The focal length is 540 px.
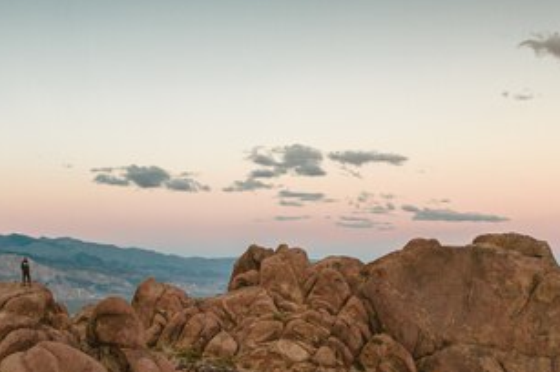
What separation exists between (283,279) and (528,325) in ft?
70.6

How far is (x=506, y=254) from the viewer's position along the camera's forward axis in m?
47.7

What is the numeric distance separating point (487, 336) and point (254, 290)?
21217 mm

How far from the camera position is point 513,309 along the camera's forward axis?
4489 cm

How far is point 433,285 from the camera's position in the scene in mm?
48662

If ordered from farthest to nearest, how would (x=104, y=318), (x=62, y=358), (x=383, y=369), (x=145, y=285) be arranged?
(x=145, y=285) → (x=383, y=369) → (x=104, y=318) → (x=62, y=358)

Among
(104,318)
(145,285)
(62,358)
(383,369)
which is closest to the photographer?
(62,358)

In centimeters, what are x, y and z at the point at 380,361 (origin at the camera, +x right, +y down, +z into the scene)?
(836, 1515, 4612)

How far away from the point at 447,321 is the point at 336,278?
11.0 metres

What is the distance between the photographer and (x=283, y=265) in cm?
5550

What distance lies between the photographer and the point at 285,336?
1906 inches

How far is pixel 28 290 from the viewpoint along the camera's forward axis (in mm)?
35188

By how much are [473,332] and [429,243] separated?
947cm

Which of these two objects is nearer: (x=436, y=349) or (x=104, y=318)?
(x=104, y=318)

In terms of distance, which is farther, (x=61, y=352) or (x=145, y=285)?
(x=145, y=285)

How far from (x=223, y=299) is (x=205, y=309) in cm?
244

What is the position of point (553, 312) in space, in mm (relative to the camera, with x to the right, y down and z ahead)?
(20375, 9934, 43524)

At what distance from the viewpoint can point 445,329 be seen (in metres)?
46.1

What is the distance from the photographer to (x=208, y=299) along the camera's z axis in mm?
53600

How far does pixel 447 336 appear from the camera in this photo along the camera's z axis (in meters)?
45.8

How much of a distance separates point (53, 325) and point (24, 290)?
10.9ft

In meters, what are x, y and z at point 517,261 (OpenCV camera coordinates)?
(19.02, 6.56, 47.11)
